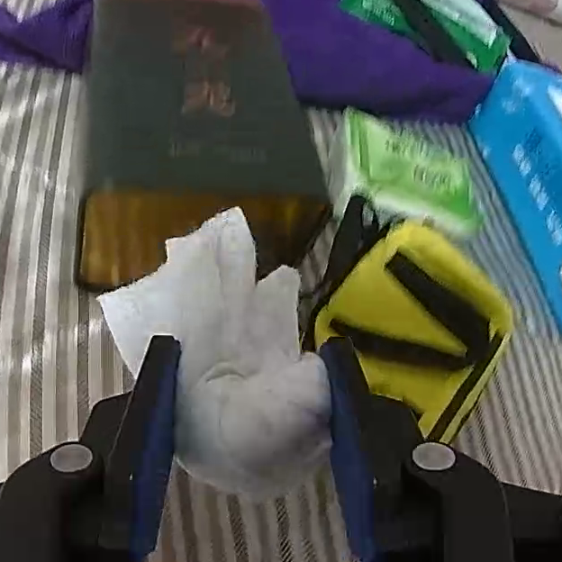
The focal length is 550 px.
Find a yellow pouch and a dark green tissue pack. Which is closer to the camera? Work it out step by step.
Yellow pouch: at (412, 335), depth ≈ 20.9 cm
Dark green tissue pack: at (196, 110), depth ≈ 17.7 cm
Depths: 17.7 < 20.9
Closer: dark green tissue pack
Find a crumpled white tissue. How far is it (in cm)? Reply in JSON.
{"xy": [232, 308], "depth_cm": 11.8}
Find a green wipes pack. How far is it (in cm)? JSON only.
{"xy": [476, 51], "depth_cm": 37.0}
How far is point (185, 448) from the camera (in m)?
0.103
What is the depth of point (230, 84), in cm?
19.1
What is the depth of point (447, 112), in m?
0.322
